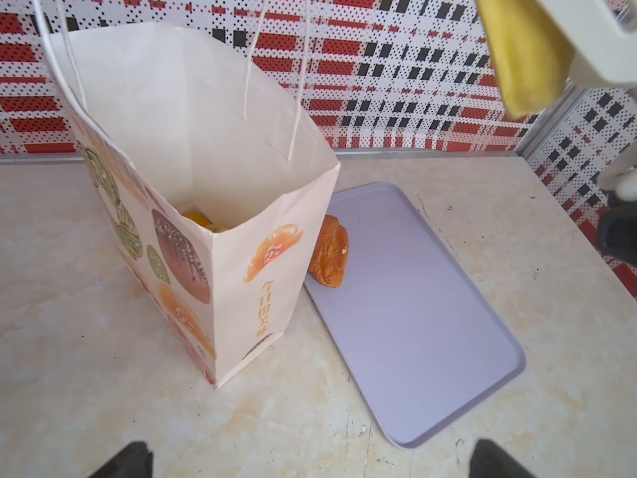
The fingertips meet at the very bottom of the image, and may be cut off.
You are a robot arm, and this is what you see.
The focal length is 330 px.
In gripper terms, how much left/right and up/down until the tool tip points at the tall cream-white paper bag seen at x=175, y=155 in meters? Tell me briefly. You'd go 0.153 m left and 0.029 m up.
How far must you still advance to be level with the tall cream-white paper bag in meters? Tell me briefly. Something like 0.341 m.
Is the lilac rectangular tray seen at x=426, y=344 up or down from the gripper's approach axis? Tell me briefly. Shift down.
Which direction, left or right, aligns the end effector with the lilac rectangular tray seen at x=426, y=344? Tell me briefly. Should be right.
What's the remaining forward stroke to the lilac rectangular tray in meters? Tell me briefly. Something like 0.322 m.
